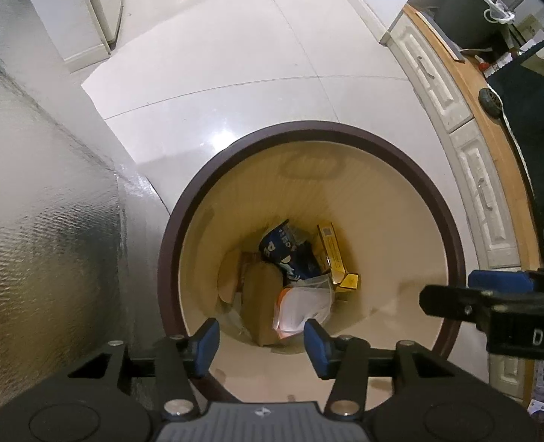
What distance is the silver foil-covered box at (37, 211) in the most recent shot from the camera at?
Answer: Approximately 15.8 cm.
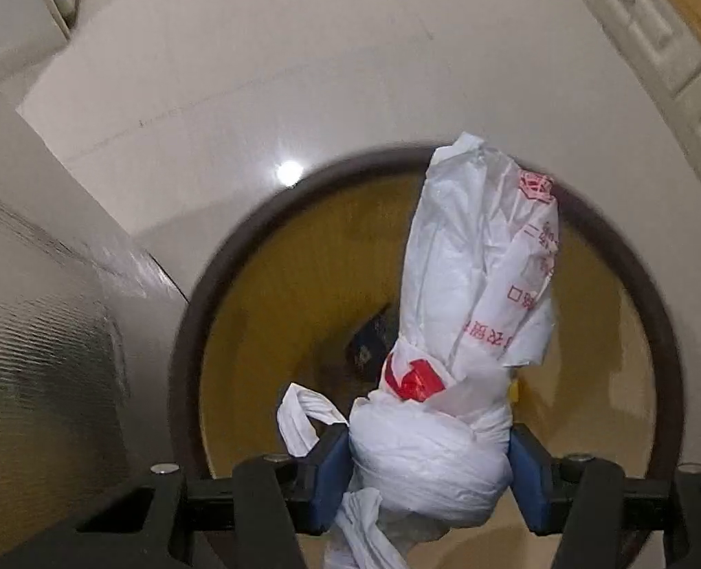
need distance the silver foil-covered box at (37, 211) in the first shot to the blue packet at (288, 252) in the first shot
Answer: Approximately 31.0 cm.
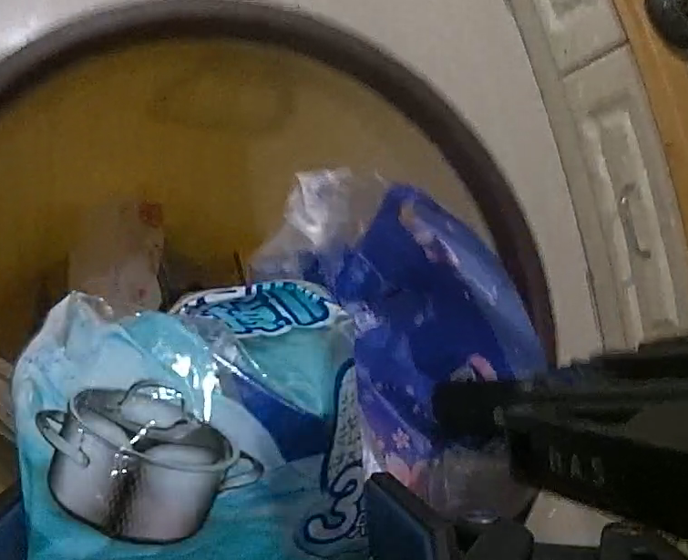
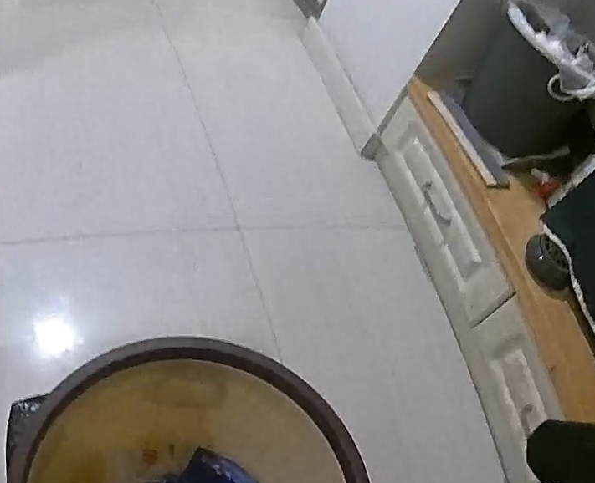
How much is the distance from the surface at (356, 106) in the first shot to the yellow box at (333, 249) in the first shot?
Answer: Approximately 66.7 cm.
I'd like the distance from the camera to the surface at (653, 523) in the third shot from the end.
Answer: Approximately 8.1 cm.
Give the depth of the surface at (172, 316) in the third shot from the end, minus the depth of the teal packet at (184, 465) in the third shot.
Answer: 46.4 cm.
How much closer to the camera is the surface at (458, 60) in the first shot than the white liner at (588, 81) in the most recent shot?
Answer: 38.6 cm.
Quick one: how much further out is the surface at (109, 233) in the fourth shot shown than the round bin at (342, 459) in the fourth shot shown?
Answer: Approximately 65.8 cm.
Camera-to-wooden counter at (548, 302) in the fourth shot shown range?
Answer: Approximately 105.2 cm.
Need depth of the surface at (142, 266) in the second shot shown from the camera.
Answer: Approximately 57.3 cm.
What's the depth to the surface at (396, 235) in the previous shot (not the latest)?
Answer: Approximately 24.0 cm.
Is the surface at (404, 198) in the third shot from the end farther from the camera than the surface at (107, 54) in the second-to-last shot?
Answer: Yes.
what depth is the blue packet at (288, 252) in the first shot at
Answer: Approximately 38.7 cm.
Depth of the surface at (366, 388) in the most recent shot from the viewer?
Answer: Approximately 109.7 cm.
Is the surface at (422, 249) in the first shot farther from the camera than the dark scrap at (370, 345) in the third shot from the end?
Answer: No.
